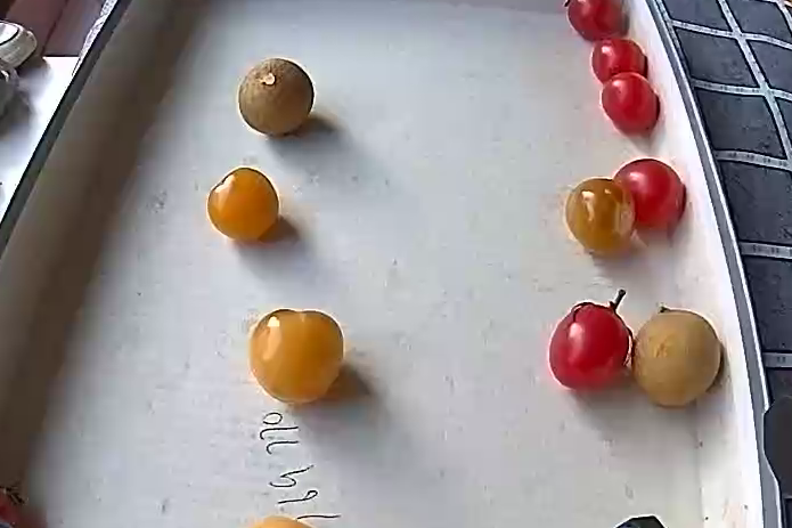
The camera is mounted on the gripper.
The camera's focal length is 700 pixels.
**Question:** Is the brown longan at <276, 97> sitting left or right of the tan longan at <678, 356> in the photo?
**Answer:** left

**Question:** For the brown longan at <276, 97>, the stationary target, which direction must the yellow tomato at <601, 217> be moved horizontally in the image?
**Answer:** left

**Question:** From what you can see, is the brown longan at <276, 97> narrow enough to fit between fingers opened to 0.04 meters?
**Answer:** Yes.

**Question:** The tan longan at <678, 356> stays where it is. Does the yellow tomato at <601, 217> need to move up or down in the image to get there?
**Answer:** down

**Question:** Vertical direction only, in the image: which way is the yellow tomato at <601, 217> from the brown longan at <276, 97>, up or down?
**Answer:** down

